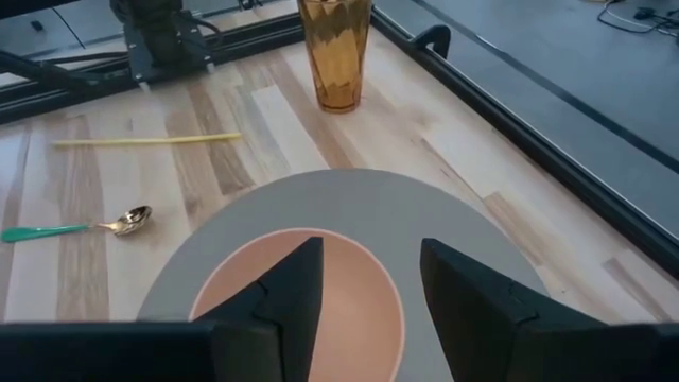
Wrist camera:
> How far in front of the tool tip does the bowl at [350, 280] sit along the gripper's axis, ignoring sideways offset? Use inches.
approx. 6.3 in
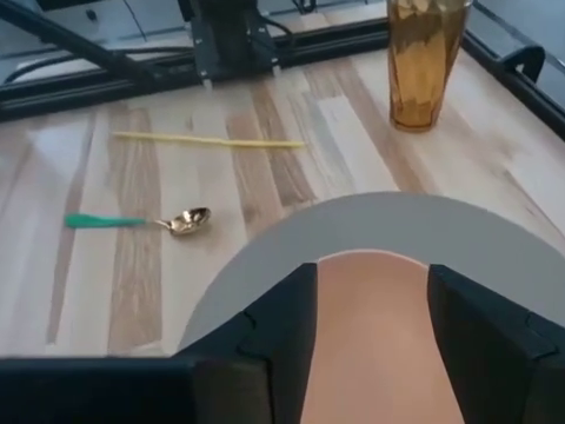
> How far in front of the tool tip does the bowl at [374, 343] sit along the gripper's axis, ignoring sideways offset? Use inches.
approx. 6.5 in
